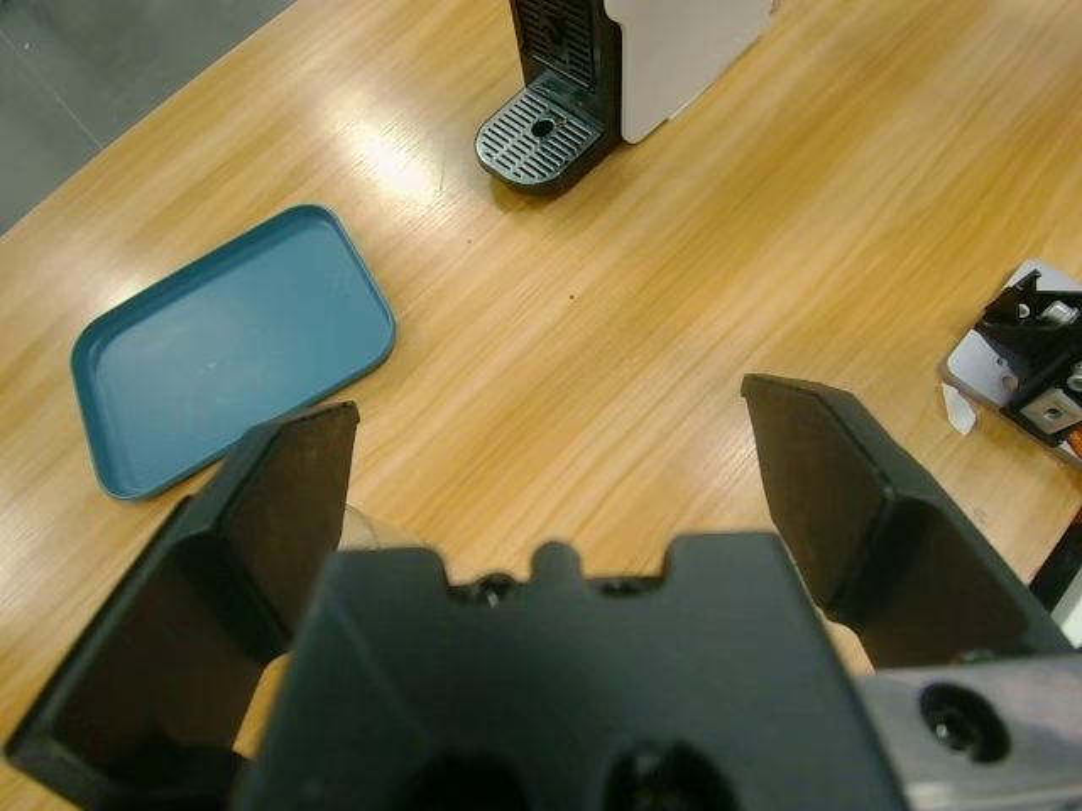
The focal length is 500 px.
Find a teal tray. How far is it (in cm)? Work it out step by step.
Pixel: (239, 347)
Edge pixels: (85, 430), (366, 268)
Size in pixels = √((366 − 85)² + (430 − 268)²) = 324 px
Real size ≈ 24.5 cm
Depth = focal length × real size ÷ size in pixels = 500 × 24.5 ÷ 324 = 37.8 cm
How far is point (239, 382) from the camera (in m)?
0.38
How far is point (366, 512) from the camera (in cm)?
33.8
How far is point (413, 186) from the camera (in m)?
0.42
